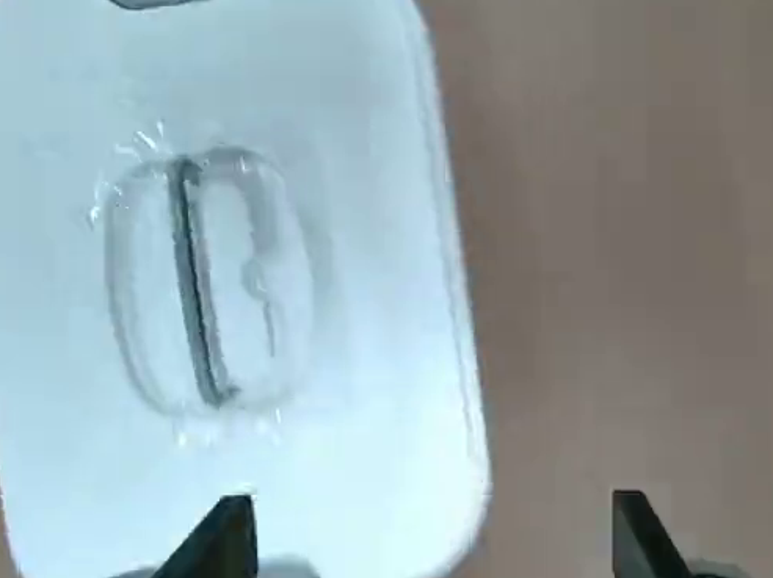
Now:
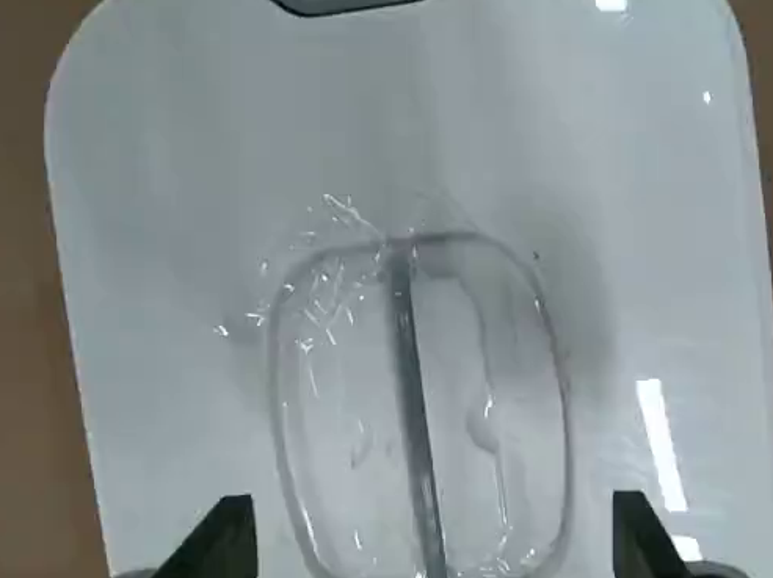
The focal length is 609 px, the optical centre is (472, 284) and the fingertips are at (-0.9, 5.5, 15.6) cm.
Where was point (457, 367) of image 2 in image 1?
[234, 240]
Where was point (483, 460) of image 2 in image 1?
[255, 307]
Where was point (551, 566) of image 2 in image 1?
[304, 382]
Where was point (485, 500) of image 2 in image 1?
[257, 336]
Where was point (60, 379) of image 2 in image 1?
out of view
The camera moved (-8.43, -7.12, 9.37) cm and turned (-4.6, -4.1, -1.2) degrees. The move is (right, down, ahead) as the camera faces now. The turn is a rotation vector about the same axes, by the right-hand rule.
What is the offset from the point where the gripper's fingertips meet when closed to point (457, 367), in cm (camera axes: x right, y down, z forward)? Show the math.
Match in image 1: (234, 240)
Lens distortion: small
With the camera's turn undone = (234, 240) rotated by (4.6, 4.1, 1.2) degrees = (282, 188)
Disparity in y = 188 - 367 = -179 px
Pixels from centre = 188 - 284 = -96 px
Depth = (focal length * move down - pixels from centre * move ahead) / disparity = (609 * (-7.12) - (-96) * 9.37) / (-179) = (-4336.08 - (-899.52)) / (-179) = -3436.56 / (-179) = 19.2 cm
Right of the camera = (x - centre x) * depth / focal length = (457 - 472) * 19.2 / 609 = -0.5 cm
Down from the camera = (y - centre y) * depth / focal length = (367 - 284) * 19.2 / 609 = 2.6 cm
From the fingertips = (right, down, depth) - fingertips = (-0.5, 2.6, 19.2) - (-0.9, 5.5, 15.6) = (0.4, -2.9, 3.6) cm
Would the fingertips close on that exact spot? no
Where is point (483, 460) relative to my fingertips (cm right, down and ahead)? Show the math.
Match in image 1: (255, 307)
Lens distortion: small
With the camera's turn undone = (255, 307) rotated by (4.6, 4.1, 1.2) degrees = (303, 254)
Disparity in y = 254 - 460 = -206 px
Pixels from centre = 254 - 284 = -30 px
Depth = (focal length * move down - pixels from centre * move ahead) / disparity = (609 * (-7.12) - (-30) * 9.37) / (-206) = (-4336.08 - (-281.1)) / (-206) = -4054.98 / (-206) = 19.7 cm
Right of the camera = (x - centre x) * depth / focal length = (483 - 472) * 19.7 / 609 = 0.4 cm
Down from the camera = (y - centre y) * depth / focal length = (460 - 284) * 19.7 / 609 = 5.7 cm
From the fingertips = (right, down, depth) - fingertips = (0.4, 5.7, 19.7) - (-0.9, 5.5, 15.6) = (1.3, 0.2, 4.1) cm
Would the fingertips close on that exact spot? no
